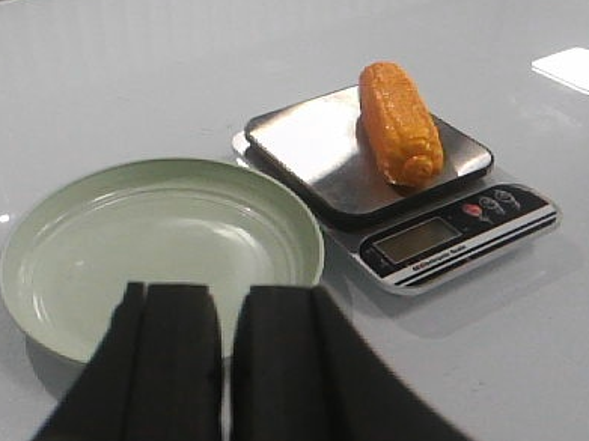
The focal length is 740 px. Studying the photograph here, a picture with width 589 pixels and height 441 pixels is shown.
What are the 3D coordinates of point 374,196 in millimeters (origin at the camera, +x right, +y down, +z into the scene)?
(51, -16, 484)

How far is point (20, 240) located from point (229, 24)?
1.375 feet

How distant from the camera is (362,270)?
452mm

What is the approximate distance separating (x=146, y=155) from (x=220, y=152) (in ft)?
0.195

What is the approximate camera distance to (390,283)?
44.0 centimetres

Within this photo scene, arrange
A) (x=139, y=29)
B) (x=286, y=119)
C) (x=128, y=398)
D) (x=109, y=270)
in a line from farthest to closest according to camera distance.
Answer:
(x=139, y=29) → (x=286, y=119) → (x=109, y=270) → (x=128, y=398)

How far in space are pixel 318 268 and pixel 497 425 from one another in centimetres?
12.3

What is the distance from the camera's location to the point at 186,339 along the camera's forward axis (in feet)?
0.318

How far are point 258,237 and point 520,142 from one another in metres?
0.250

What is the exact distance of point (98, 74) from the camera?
695 mm

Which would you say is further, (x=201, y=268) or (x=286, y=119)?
(x=286, y=119)

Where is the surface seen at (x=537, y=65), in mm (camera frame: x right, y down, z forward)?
(230, -149, 723)

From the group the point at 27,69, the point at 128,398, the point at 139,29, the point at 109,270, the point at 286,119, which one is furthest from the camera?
the point at 139,29

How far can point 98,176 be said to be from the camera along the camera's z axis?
50.7 cm

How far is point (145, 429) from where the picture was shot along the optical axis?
0.081 metres

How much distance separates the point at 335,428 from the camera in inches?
3.34

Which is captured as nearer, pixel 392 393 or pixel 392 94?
pixel 392 393

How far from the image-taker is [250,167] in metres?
0.539

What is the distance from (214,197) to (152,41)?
306 mm

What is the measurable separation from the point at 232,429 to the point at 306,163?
0.427 m

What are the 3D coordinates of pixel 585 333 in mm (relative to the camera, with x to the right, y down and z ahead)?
(165, 64, 450)

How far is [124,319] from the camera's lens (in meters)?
0.101

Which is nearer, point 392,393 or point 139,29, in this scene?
point 392,393
